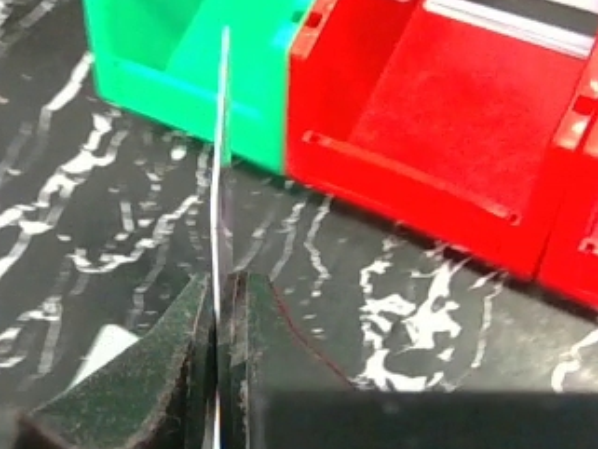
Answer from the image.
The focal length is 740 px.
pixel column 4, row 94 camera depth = 45.4 centimeters
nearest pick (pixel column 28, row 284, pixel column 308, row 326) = pixel column 308, row 326
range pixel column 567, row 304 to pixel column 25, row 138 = 31.8 centimeters
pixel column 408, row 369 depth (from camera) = 33.2 centimeters
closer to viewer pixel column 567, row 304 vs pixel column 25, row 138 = pixel column 567, row 304
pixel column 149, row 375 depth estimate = 8.9 centimeters
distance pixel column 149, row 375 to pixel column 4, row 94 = 41.5 centimeters
